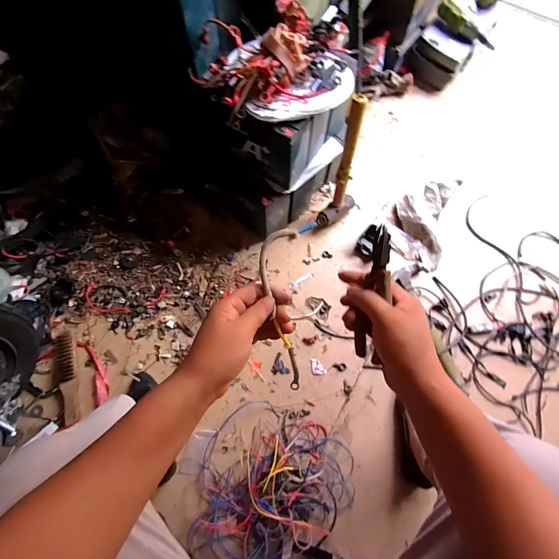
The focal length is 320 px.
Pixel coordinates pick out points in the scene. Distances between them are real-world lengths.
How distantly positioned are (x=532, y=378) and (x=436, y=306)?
0.28 m

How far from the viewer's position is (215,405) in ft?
2.51

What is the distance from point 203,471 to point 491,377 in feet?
2.39

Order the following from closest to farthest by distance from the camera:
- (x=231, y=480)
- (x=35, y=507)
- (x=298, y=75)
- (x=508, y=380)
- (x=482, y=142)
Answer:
(x=35, y=507) < (x=298, y=75) < (x=231, y=480) < (x=508, y=380) < (x=482, y=142)

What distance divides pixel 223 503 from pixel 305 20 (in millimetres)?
969

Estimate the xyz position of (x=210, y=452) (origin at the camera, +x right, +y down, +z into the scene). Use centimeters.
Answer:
(-15.6, 39.1, 72.9)

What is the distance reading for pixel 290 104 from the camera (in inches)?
24.19

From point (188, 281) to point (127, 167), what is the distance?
1.298ft

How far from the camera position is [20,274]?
80.3 centimetres

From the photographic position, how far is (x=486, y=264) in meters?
0.90

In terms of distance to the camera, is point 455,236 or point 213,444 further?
point 455,236

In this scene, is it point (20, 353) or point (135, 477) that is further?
point (20, 353)

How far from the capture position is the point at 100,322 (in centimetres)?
83.0

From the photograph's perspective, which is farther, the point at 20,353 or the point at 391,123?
the point at 391,123

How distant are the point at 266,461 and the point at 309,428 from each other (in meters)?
0.12

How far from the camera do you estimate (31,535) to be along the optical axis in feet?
0.78

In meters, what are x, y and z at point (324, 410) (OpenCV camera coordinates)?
(0.108, 0.313, 0.771)

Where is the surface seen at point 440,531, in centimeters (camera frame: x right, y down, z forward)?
(17.6, 27.6, 35.3)

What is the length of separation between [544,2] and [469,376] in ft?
7.07

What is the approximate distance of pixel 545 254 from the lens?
902 millimetres

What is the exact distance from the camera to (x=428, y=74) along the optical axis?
1.09 metres

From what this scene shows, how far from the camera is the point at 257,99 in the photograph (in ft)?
2.02

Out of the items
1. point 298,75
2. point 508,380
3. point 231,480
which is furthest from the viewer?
point 508,380
